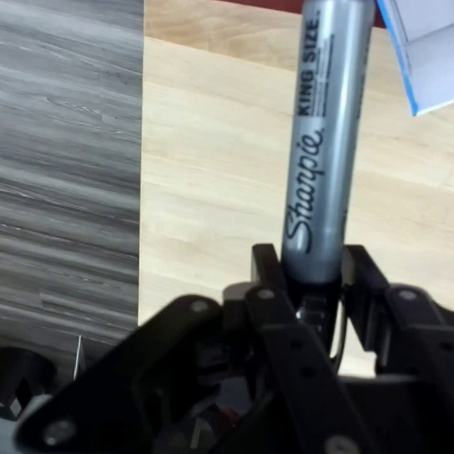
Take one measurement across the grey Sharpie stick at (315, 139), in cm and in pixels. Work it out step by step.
True size ≈ 1.9 cm
Edges: (292, 137), (355, 144)
Size in the image = √((355 - 292)² + (144 - 137)²) = 63 px
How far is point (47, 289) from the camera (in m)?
2.505
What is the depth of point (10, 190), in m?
1.977
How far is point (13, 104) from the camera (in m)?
1.629
